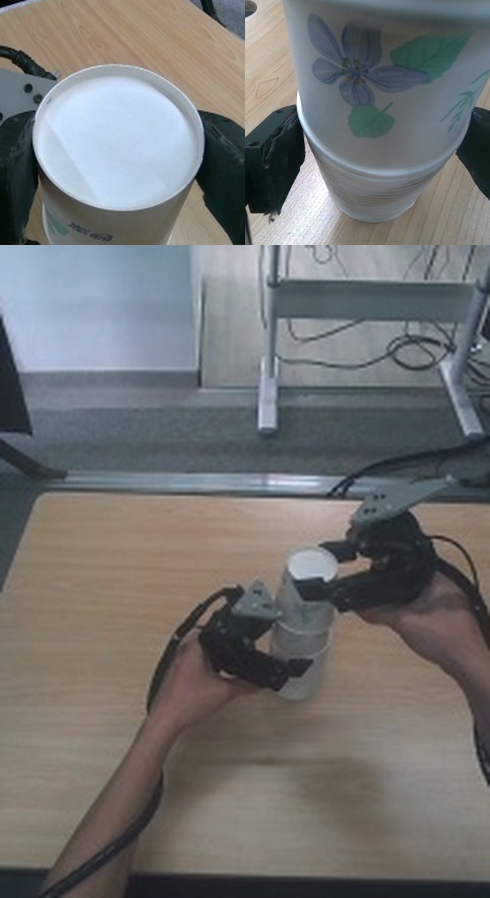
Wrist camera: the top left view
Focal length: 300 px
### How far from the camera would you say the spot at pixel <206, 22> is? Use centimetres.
51.0 cm

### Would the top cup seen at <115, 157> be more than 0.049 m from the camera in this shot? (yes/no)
Yes

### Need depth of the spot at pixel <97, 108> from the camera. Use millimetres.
90 mm

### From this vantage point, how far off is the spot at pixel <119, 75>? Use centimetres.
9.7 cm

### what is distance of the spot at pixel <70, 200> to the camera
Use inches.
2.9 in

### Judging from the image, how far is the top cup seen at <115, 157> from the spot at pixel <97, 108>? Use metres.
0.017 m

